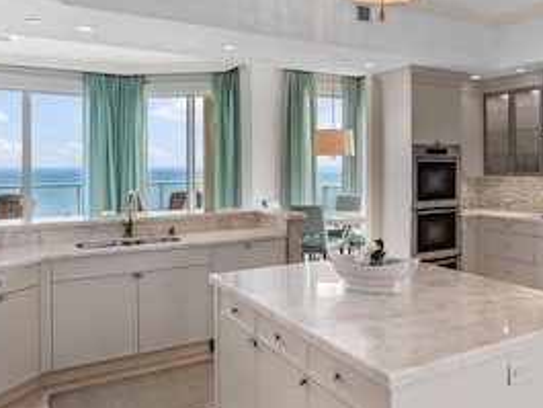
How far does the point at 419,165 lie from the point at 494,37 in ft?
4.88

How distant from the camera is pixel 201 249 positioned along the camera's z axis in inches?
177

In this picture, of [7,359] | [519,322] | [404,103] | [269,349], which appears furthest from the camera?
[404,103]

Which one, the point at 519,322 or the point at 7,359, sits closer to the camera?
the point at 519,322

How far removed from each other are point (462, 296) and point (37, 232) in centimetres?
317

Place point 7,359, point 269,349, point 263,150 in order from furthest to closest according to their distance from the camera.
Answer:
point 263,150 → point 7,359 → point 269,349

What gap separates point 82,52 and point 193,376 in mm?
5291

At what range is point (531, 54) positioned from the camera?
4.97 metres

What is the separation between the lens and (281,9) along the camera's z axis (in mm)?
4369

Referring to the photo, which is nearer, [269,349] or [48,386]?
[269,349]

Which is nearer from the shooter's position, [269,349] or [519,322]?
[519,322]

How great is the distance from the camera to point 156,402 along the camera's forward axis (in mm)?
3738

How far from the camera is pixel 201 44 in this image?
4830mm

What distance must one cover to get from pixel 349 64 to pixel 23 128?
196 inches

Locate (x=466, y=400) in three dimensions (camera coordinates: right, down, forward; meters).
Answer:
(0.60, 0.60, 1.71)

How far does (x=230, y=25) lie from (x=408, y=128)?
2.28 meters

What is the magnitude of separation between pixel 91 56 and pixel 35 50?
2.03ft

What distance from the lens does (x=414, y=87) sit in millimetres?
5639

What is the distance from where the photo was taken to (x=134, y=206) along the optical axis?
15.6 ft

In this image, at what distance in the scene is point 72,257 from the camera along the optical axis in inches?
160

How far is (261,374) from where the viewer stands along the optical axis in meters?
2.48

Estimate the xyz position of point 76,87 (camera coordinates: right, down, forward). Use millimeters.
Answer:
(-2564, -1646, 8738)

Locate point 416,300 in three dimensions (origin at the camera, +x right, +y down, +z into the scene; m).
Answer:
(0.59, 0.39, 2.29)
